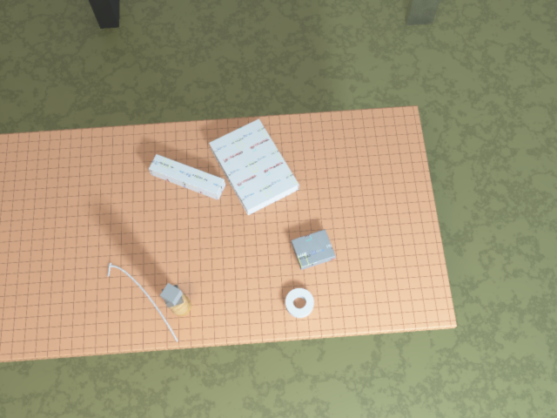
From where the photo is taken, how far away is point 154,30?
289.9 centimetres

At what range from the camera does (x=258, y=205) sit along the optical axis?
1.62 metres

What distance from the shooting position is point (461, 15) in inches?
114.85

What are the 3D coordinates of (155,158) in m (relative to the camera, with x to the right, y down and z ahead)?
(-0.318, -0.129, 1.648)

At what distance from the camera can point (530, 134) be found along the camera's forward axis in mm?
2686

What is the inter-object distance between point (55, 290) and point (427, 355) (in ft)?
4.57

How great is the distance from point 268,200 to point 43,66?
1697 mm

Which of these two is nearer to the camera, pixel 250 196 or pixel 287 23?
pixel 250 196

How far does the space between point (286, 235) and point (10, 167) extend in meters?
0.75

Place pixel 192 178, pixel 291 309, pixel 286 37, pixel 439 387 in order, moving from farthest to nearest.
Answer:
1. pixel 286 37
2. pixel 439 387
3. pixel 192 178
4. pixel 291 309

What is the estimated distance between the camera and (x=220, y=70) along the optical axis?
2.82 meters

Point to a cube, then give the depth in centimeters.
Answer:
[171, 294], 138.5 centimeters

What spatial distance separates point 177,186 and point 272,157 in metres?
0.26

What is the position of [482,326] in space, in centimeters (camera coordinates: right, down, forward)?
(76.3, 43.8, 238.8)

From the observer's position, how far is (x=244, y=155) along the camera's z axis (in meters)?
1.66

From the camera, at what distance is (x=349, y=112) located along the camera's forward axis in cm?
173.9

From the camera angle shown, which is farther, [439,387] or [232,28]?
[232,28]

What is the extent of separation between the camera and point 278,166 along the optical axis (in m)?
1.64
